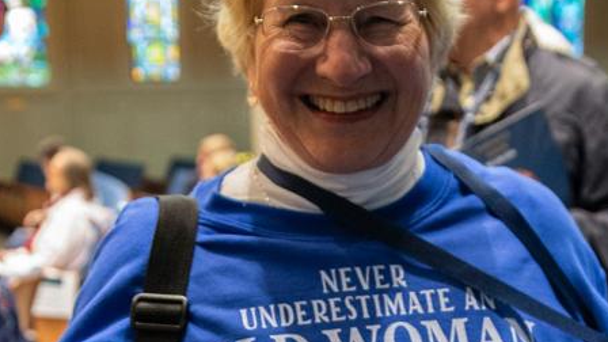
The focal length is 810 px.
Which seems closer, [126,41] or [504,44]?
[504,44]

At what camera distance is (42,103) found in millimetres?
11974

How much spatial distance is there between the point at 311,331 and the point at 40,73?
11.8 meters

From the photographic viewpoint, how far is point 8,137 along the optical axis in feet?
39.5

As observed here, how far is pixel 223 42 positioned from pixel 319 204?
28cm

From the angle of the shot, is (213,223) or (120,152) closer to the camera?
(213,223)

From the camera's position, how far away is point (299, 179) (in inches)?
42.8

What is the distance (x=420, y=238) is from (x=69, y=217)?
14.3 ft

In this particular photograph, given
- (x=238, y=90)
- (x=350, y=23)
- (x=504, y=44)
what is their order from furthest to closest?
(x=238, y=90)
(x=504, y=44)
(x=350, y=23)

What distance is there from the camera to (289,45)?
103 cm

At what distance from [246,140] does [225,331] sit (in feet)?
36.9

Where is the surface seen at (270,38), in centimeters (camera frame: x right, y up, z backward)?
(-4, 17, -104)

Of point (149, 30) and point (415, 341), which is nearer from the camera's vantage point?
point (415, 341)

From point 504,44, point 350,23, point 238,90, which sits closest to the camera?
point 350,23

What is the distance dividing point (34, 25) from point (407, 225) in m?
11.7

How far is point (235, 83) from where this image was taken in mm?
11863

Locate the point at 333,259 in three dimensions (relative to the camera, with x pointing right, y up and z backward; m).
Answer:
(0.04, -0.12, -1.07)

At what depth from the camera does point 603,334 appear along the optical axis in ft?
3.69

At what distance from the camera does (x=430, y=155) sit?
4.06 feet

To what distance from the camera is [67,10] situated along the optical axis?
38.8 feet

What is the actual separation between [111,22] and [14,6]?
4.62 feet

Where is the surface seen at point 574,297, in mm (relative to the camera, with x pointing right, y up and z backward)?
(395, -186, -1165)

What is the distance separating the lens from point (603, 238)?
1840 millimetres
